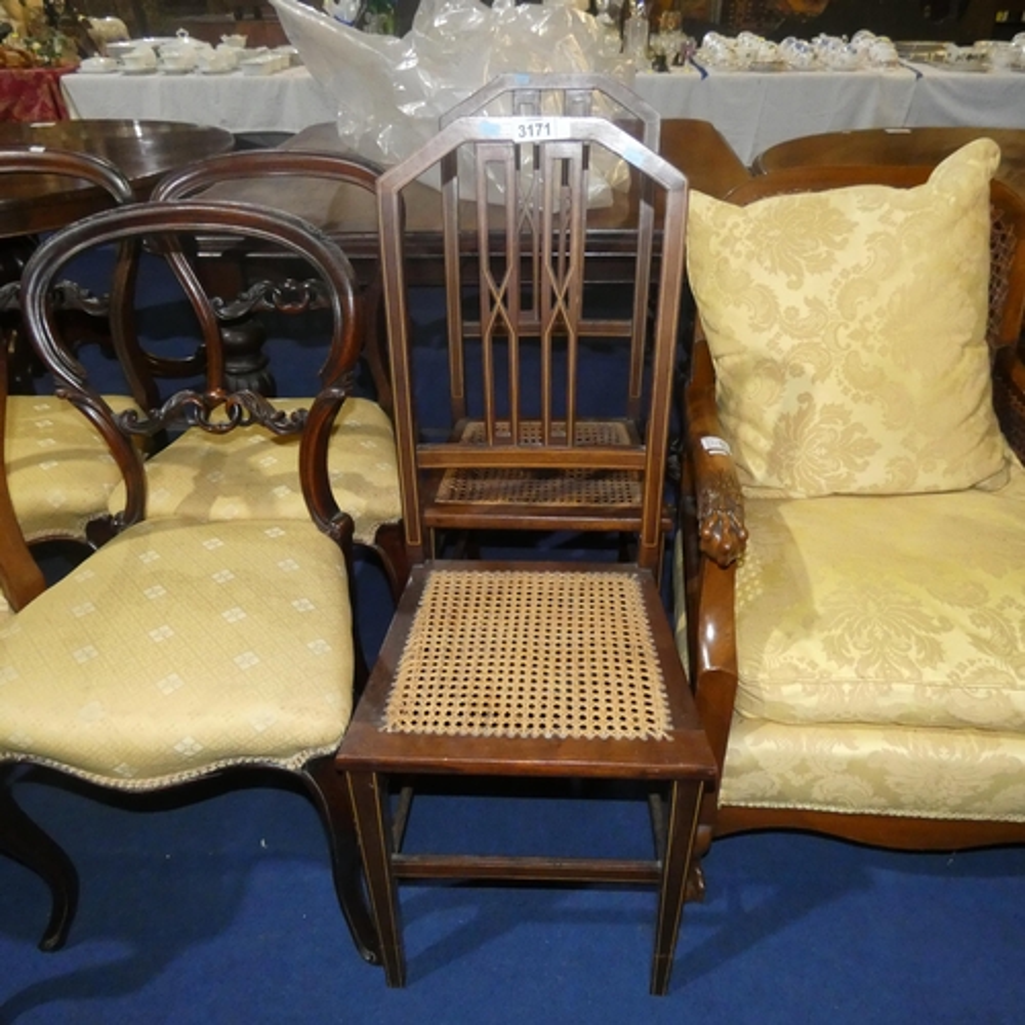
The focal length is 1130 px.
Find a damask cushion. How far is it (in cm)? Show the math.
Pixel: (855, 333)
Endpoints: (843, 189), (864, 493)
Size in the image = sqrt((864 - 843)**2 + (493 - 189)**2) = 305 px
True size ~ 43.0 cm
Distance from the camera = focal length * true size / size in the image = 1130 * 43.0 / 305 = 159.3 cm
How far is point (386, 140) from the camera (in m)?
2.05
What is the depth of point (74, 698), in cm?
134.7
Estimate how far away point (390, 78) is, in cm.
196.8
